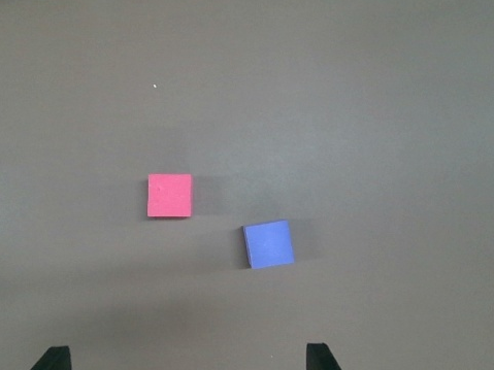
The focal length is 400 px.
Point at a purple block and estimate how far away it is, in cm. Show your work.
Pixel: (269, 248)
Edges: (246, 248), (290, 241)
Apparent size = sqrt((290 - 246)^2 + (248 - 241)^2) = 45 px
True size ≈ 6.1 cm
Depth = focal length * true size / apparent size = 400 * 6.1 / 45 = 54.2 cm
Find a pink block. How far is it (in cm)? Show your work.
Pixel: (170, 190)
Edges: (149, 195), (191, 195)
Apparent size = 191 - 149 = 42 px
True size ≈ 5.9 cm
Depth = focal length * true size / apparent size = 400 * 5.9 / 42 = 56.2 cm
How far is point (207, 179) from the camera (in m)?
0.612
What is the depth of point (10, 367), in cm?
61.1
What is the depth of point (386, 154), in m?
0.612
